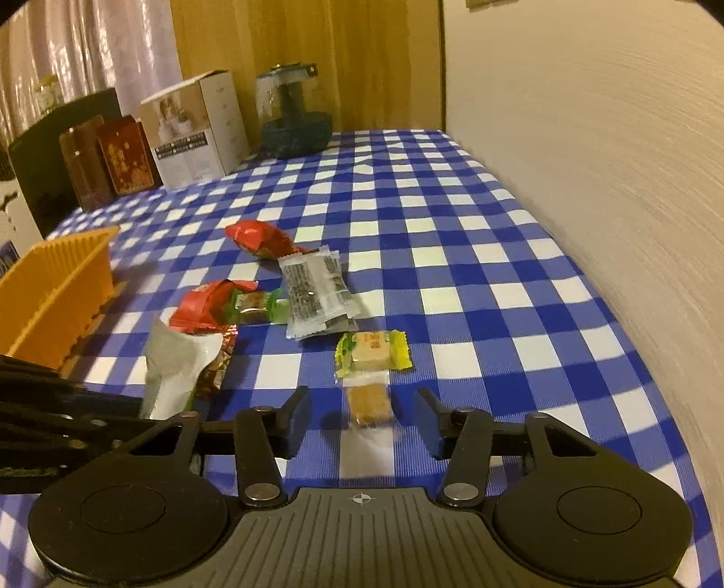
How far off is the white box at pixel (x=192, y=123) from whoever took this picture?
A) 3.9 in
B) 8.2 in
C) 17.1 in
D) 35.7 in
C
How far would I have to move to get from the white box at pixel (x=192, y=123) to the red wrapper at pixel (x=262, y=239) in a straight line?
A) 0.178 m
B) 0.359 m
B
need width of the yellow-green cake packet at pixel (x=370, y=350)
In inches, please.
1.0 in.
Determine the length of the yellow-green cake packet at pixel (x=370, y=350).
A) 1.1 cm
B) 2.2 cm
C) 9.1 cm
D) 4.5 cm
D
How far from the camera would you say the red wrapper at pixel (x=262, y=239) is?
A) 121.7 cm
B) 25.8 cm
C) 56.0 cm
B
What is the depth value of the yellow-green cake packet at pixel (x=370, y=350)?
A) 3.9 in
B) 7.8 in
B
